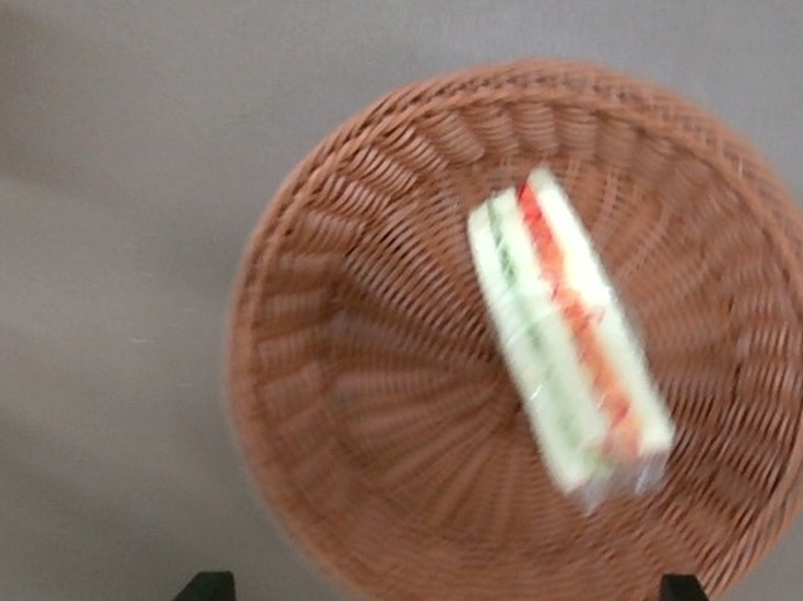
Operator: Locate the basket with one point.
Robot: (x=335, y=437)
Operator: Which way is the sandwich seen at (x=568, y=335) from the fingertips, left or right, and how far in centimeters? Use signs: + is right.
Robot: 3.8
